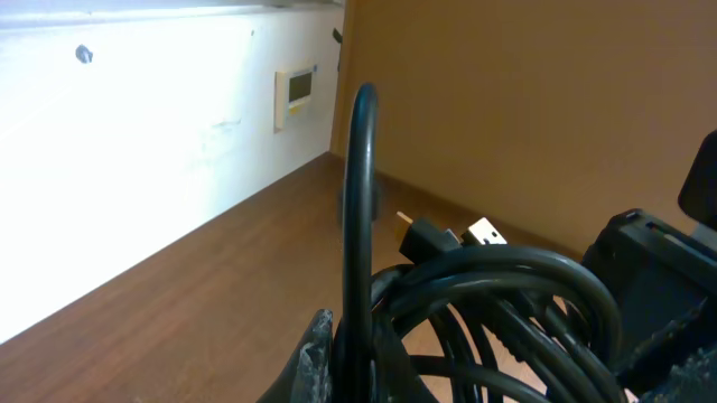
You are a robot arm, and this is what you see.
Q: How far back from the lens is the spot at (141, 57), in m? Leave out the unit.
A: 0.478
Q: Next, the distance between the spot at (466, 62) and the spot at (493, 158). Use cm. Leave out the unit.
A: 21.9
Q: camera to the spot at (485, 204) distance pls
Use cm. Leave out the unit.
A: 88.0
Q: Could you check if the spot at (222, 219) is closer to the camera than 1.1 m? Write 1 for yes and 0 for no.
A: 1
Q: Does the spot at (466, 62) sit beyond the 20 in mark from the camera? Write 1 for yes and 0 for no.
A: 1
